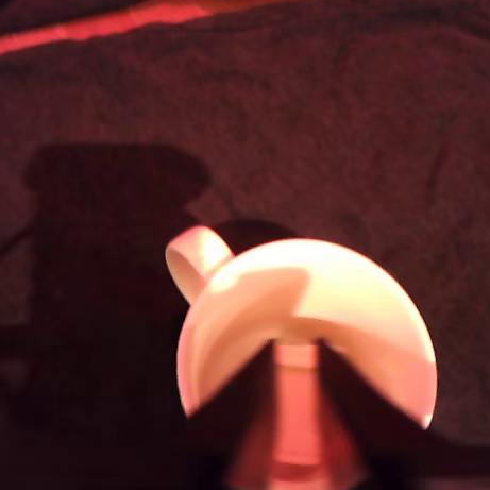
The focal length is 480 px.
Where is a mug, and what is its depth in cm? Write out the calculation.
Position in the image: (294, 291)
Endpoints: (185, 320), (427, 333)
Size in pixels = √((427 - 185)² + (333 - 320)²) = 242 px
Physical size ≈ 8.0 cm
Depth = focal length · physical size / size in pixels = 480 · 8.0 / 242 = 15.9 cm
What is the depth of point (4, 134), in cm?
25.6
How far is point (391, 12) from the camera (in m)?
0.349
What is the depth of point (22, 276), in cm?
22.5
